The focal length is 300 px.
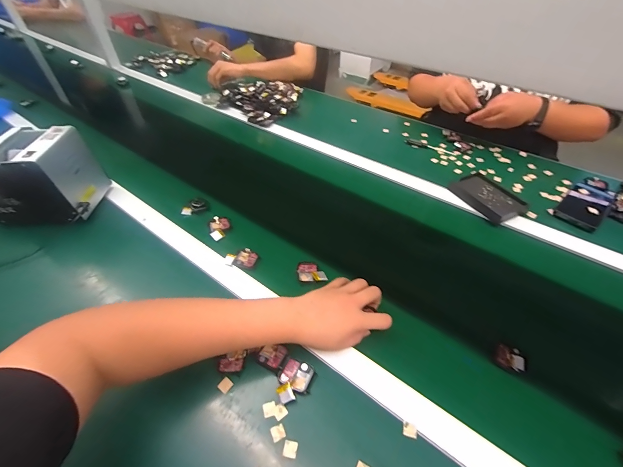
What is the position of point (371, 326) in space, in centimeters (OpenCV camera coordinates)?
(8.1, 12.6, 40.1)

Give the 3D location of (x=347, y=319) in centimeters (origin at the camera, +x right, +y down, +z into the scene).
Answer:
(4.7, 11.5, 39.4)

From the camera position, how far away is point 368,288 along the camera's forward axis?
0.434m

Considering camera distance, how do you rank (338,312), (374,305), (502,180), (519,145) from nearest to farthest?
(338,312), (374,305), (502,180), (519,145)

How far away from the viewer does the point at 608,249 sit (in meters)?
0.574

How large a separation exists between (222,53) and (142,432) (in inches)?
51.70

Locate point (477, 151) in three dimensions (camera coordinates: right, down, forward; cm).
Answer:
(44.8, -22.2, 80.0)

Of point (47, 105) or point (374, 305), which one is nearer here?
point (374, 305)

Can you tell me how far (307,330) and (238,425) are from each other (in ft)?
0.455

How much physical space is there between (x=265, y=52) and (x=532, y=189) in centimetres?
123.6

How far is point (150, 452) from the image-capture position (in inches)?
16.45

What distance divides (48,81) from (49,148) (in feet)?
5.349

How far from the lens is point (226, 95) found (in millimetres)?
989

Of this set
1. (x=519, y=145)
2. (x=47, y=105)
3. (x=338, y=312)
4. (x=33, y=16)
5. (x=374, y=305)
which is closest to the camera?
(x=338, y=312)

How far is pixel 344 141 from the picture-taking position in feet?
2.752

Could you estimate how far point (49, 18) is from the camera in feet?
5.977

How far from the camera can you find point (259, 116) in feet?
2.928

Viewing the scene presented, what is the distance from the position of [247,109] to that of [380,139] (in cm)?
42.3

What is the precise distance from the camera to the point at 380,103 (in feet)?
8.112

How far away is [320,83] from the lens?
138.7 cm

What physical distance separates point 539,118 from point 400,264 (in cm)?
60.5

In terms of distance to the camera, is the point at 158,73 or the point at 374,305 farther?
the point at 158,73

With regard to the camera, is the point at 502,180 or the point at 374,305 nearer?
the point at 374,305
